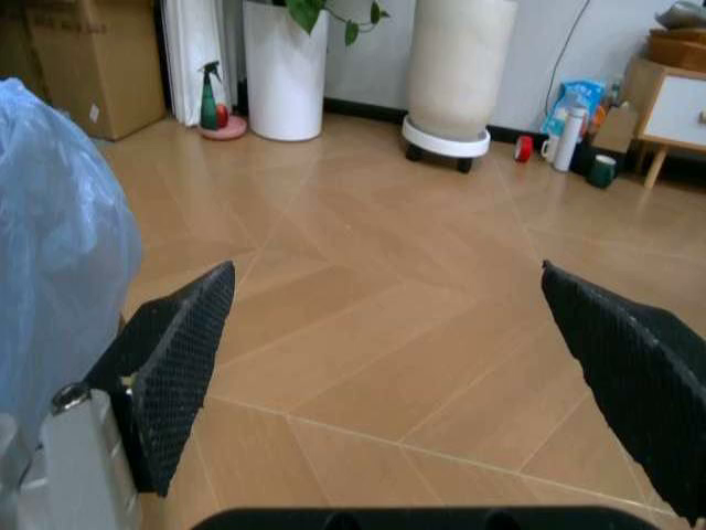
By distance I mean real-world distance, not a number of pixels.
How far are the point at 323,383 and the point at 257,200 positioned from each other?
67.4cm

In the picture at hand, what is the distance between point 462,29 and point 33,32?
1602 millimetres

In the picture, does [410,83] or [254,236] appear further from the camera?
[410,83]

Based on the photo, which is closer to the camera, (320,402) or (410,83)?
(320,402)

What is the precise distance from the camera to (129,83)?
148.8 cm

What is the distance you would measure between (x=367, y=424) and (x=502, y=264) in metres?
0.637

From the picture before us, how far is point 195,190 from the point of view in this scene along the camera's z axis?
1.226 m

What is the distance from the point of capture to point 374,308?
0.865 meters

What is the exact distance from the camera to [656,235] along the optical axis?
130.5cm

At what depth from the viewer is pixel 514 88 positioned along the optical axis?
74.20 inches

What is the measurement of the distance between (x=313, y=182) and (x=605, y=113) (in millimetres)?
1414

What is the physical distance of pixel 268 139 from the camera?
1.651 metres

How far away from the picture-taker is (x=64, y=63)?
53.13 inches

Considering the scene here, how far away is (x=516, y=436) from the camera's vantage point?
2.140 ft

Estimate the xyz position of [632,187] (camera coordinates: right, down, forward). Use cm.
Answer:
(131.9, -28.0, 165.2)

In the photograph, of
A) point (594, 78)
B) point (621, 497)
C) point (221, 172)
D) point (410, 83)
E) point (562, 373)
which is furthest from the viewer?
point (594, 78)

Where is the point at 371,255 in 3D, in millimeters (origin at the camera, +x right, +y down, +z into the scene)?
(61, -25, 1031)

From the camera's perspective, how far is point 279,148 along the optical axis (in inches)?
62.53

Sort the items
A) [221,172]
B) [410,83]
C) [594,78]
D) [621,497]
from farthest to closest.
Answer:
1. [594,78]
2. [410,83]
3. [221,172]
4. [621,497]

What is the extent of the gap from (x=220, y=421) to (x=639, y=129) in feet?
6.259

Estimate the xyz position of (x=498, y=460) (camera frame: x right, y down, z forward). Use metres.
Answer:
(0.256, 0.251, 0.616)

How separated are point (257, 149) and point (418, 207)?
2.392 ft

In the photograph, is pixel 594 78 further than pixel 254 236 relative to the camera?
Yes
